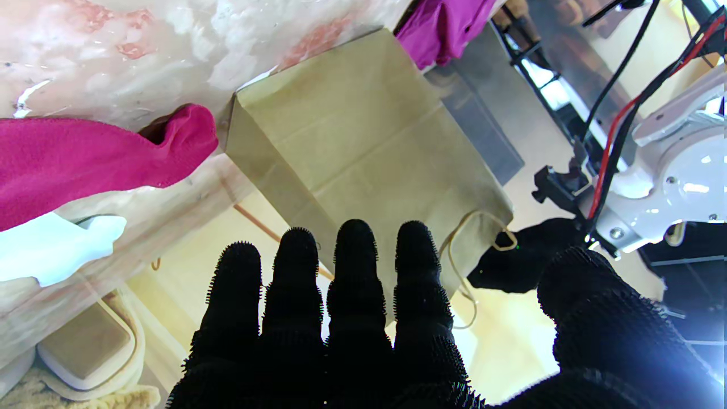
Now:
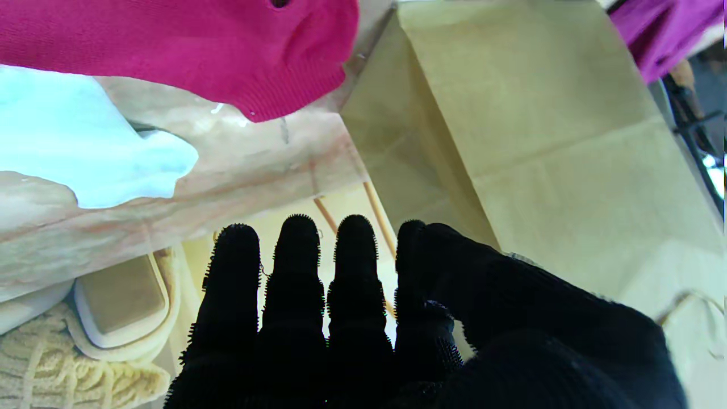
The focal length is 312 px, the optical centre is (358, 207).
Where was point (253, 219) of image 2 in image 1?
[184, 241]
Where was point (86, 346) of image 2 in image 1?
[71, 393]
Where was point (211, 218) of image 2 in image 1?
[145, 255]
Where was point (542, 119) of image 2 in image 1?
[355, 137]
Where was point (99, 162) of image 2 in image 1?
[53, 252]
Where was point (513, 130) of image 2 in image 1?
[336, 152]
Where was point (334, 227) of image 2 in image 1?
[260, 225]
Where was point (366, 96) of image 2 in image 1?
[239, 144]
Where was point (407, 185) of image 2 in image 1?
[286, 198]
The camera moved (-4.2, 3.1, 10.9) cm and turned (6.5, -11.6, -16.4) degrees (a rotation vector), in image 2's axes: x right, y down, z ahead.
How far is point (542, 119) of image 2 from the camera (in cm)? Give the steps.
Same point in image 1: (355, 137)
Lens distortion: small
With the camera's turn undone = (355, 137) rotated by (-6.5, 11.6, 16.4) degrees = (433, 183)
Shift in x = 433 - 542 = -109 px
Pixels from centre = 433 - 358 = 75 px
Depth = (focal length × move right - pixels from centre × move ahead) / shift = (312 × (-4.2) - 75 × 10.9) / (-109) = (-1310.4 - 817.5) / (-109) = -2127.9 / (-109) = 19.5 cm
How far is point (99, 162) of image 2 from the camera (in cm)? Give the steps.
Same point in image 1: (53, 252)
Lens distortion: small
With the camera's turn undone = (53, 252) rotated by (-6.5, 11.6, 16.4) degrees = (151, 211)
Shift in x = 151 - 99 = 52 px
Pixels from centre = 151 - 358 = -207 px
Depth = (focal length × move right - pixels from centre × move ahead) / shift = (312 × (-4.2) - (-207) × 10.9) / 52 = (-1310.4 - (-2256.3)) / 52 = 945.9 / 52 = 18.2 cm
